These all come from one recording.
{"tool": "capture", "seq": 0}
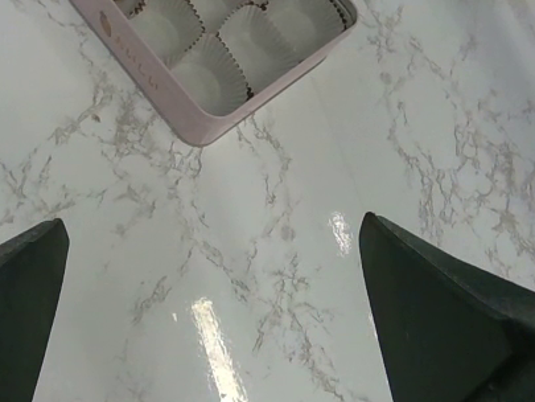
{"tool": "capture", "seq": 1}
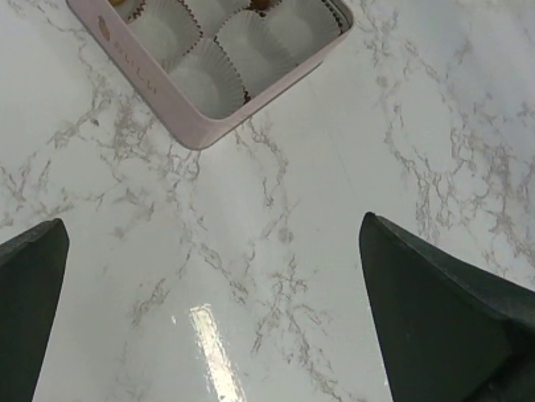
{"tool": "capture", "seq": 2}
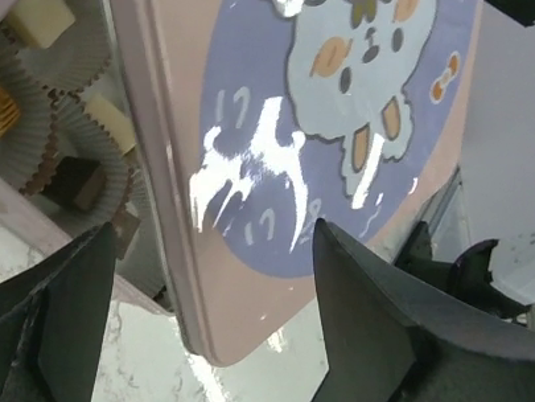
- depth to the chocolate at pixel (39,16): 24 centimetres
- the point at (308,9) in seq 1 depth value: 47 centimetres
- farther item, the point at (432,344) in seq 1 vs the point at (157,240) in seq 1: the point at (157,240) in seq 1
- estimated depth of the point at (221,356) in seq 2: 19 centimetres
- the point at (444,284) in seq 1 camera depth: 10 centimetres
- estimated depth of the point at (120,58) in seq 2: 12 centimetres
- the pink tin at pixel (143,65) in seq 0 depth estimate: 38 centimetres
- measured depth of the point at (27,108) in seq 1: 37 centimetres
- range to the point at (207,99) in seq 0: 42 centimetres
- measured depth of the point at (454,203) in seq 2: 92 centimetres
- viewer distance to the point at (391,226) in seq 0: 14 centimetres
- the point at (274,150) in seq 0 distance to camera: 44 centimetres
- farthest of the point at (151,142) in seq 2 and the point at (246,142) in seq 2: the point at (246,142) in seq 2
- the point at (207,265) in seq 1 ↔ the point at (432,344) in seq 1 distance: 30 centimetres
